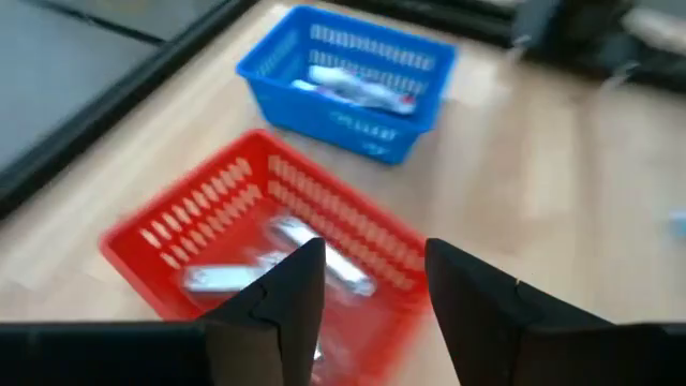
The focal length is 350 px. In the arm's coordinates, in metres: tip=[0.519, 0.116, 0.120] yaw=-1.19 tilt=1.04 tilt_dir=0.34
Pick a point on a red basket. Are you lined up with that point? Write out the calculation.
Red basket: pixel (268, 232)
Spot straight below the gripper: (350, 356)
Error right in the picture ~ -0.056 m
Error up in the picture ~ 0.076 m
Picture right, in the arm's axes = (cos(yaw), sin(yaw)) = (cos(-1.19), sin(-1.19)) = (0.372, -0.928)
Picture up, in the arm's axes = (-sin(yaw), cos(yaw)) = (0.928, 0.372)
Move = error right * picture right + error up * picture up = -0.056 * (0.372, -0.928) + 0.076 * (0.928, 0.372) = (0.050, 0.080) m
Target = tip + move = (0.519, 0.116) + (0.050, 0.080) = (0.569, 0.196) m
Length of the move = sqrt(0.050**2 + 0.080**2) = 0.094 m
Lined up (within 0.02 m)? 0.094 >= 0.02, so no
